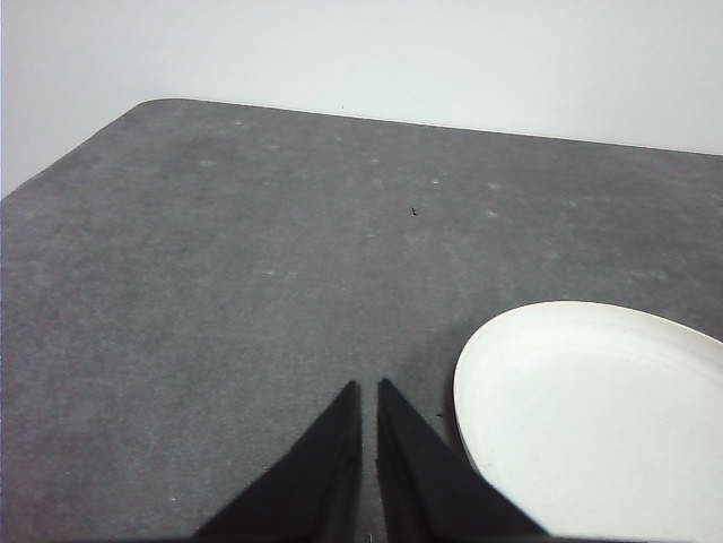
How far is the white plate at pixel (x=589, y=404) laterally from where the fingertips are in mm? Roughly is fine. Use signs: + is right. 124
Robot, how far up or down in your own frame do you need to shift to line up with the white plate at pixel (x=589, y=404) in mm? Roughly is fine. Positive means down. 103
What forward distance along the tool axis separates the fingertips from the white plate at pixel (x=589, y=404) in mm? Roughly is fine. 144
